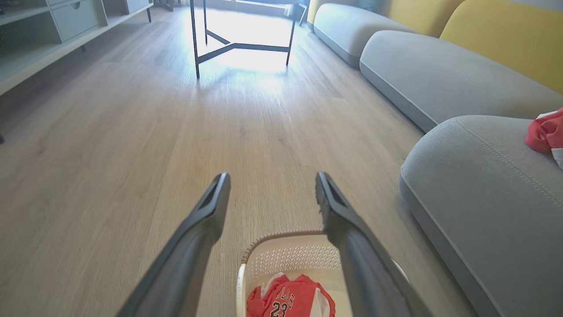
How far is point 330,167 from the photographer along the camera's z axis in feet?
2.770

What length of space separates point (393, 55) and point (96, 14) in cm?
178.4

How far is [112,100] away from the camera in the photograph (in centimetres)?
101.4

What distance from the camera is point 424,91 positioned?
1.056 m

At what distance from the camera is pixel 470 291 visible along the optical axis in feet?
1.552

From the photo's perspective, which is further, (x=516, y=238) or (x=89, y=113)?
(x=89, y=113)

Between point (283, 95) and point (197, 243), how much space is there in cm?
124.8

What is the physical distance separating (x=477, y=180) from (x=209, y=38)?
204.5 cm

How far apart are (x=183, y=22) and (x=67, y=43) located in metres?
1.485

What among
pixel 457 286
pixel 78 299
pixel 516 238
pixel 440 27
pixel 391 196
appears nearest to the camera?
pixel 516 238

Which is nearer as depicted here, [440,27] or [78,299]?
[78,299]

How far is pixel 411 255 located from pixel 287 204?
38.6 cm

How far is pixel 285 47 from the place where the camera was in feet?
5.149

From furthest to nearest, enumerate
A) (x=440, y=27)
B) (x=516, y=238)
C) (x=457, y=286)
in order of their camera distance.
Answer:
(x=440, y=27) → (x=457, y=286) → (x=516, y=238)

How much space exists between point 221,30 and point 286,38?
0.661 metres

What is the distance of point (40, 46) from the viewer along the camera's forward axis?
3.068ft

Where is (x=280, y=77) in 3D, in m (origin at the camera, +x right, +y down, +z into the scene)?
(0.005, -0.497, 1.449)

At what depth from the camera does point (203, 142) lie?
865 mm

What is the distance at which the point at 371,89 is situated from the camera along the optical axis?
4.931 ft

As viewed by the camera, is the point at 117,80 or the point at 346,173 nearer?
the point at 346,173

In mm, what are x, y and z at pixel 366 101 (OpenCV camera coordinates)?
(540, -312, 1336)

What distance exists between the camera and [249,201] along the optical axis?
0.678 meters

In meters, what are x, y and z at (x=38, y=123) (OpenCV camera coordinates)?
(-0.984, -0.114, 0.832)
